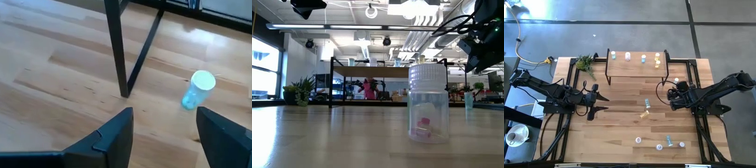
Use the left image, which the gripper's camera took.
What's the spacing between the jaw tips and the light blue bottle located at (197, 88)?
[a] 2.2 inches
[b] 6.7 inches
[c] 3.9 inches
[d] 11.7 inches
[c]

